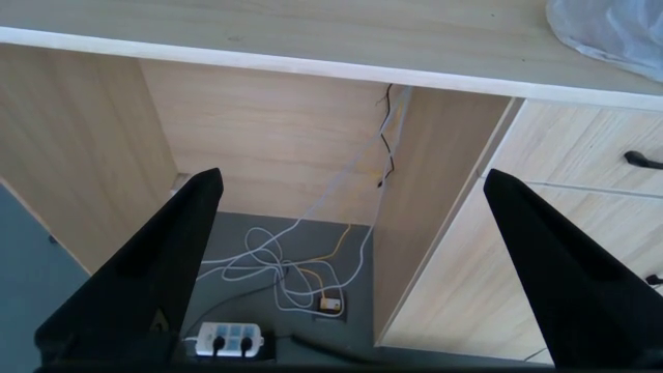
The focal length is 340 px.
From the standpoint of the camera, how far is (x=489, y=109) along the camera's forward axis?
46.3 centimetres

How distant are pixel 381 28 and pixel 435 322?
728 millimetres

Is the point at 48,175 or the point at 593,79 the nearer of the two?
the point at 593,79

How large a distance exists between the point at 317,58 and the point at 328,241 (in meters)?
0.981

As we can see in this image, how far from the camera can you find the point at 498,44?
1.406 ft

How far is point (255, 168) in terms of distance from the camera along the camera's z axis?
3.735ft

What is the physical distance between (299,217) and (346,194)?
0.222 metres

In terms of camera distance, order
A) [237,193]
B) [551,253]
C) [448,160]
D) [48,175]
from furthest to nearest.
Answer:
1. [237,193]
2. [48,175]
3. [448,160]
4. [551,253]

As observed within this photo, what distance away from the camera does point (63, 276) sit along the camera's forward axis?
46.40 inches

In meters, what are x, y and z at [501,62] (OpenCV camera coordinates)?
(0.196, -0.153, 0.396)

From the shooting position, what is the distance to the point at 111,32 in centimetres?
36.5

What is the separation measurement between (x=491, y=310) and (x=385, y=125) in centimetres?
53.9

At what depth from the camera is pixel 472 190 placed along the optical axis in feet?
1.664

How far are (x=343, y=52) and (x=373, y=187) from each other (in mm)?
824

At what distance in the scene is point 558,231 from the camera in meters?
0.097

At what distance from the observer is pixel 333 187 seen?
119.3 centimetres

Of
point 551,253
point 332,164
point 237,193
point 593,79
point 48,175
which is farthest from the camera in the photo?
point 237,193

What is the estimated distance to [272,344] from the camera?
1.079 metres

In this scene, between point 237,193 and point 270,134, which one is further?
point 237,193

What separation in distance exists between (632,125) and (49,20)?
2.208 ft

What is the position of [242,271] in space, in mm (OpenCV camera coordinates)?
(-306, 266, 1205)

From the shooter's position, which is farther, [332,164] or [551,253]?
[332,164]

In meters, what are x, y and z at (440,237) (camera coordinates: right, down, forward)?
(0.192, 0.074, 0.607)
